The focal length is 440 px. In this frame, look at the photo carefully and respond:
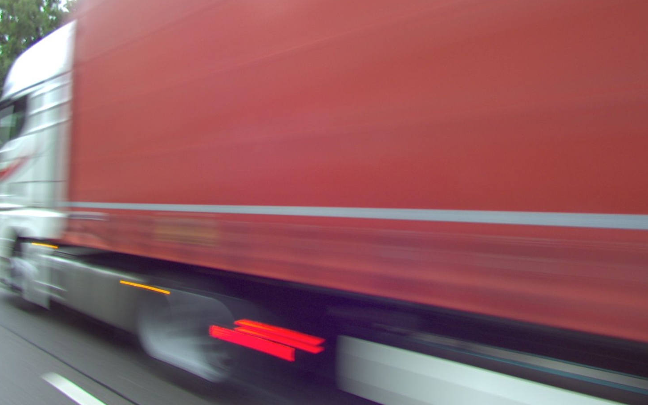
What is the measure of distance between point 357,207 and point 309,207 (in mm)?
302

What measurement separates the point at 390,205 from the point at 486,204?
0.42 m

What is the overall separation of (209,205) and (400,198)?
4.68ft

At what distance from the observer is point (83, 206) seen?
174 inches

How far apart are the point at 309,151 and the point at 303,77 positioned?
0.44 metres

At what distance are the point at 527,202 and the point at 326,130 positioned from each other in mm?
1126

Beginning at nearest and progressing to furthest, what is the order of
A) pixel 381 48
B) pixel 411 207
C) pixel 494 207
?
pixel 494 207 → pixel 411 207 → pixel 381 48

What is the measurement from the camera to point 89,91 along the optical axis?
14.5 ft

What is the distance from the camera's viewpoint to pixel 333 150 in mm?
2512

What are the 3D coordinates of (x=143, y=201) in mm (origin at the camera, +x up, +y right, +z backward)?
(3, -1457, -3468)

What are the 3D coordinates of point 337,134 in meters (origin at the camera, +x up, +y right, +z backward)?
(0.37, 0.07, -2.51)

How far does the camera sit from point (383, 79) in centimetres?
234

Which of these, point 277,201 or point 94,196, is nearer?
point 277,201

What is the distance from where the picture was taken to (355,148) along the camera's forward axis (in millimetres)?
2472

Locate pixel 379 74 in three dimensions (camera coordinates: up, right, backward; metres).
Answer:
(0.66, 0.29, -2.36)

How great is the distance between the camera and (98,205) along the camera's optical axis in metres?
4.18

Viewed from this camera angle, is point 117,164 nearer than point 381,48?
No

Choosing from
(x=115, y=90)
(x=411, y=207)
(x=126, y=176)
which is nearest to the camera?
(x=411, y=207)

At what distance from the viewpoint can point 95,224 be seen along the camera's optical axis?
4197 mm

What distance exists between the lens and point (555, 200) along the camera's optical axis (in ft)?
5.99

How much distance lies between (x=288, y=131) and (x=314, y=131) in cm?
21

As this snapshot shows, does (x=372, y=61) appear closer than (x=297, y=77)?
Yes

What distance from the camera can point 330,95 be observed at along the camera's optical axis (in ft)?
8.33
